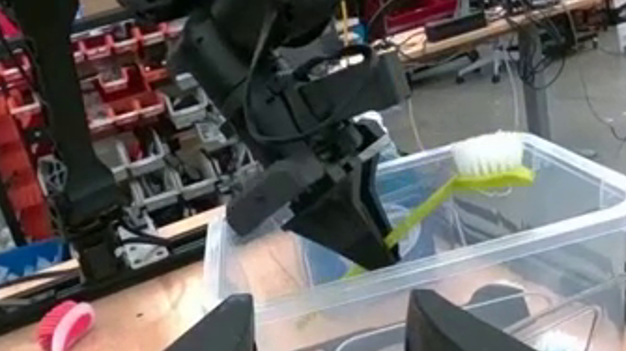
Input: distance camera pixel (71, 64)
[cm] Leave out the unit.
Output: 62.9
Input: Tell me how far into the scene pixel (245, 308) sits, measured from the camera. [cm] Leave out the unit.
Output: 9.6
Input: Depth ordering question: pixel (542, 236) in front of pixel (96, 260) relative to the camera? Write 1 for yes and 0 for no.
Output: 1
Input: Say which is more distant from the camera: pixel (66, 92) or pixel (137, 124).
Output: pixel (137, 124)
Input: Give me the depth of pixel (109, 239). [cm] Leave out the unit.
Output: 73.4
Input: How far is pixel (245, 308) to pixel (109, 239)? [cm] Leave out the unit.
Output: 68.5
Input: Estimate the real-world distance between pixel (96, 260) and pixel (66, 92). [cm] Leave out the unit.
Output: 21.8
